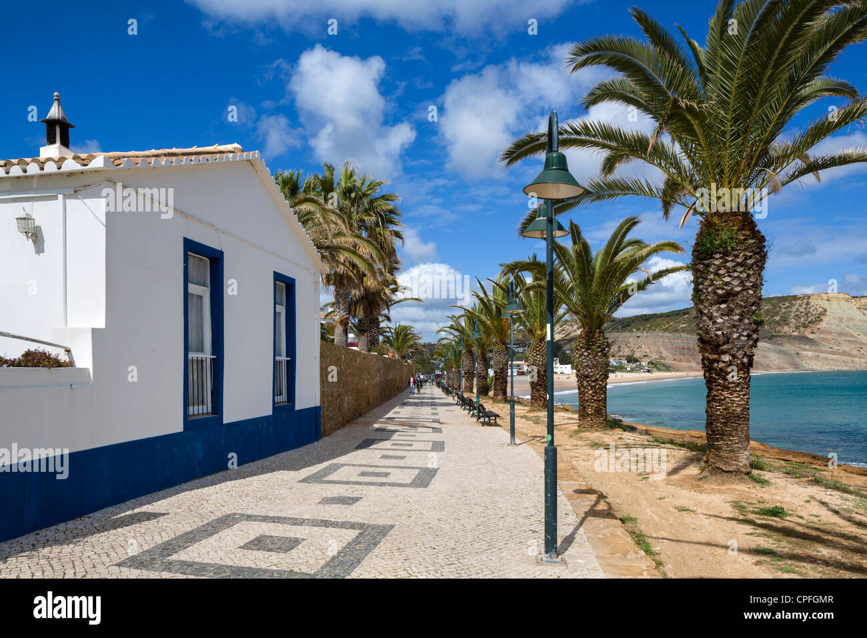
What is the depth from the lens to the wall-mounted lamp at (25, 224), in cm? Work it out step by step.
Opposite edges: (24, 211), (33, 240)
Actual size parallel to the image plane ≈ 38.2 cm
Apparent size = √((33 - 24)² + (240 - 211)²) = 30 px
Focal length ≈ 510 px
Depth = focal length · actual size / apparent size = 510 · 38.2 / 30 = 649.4 cm
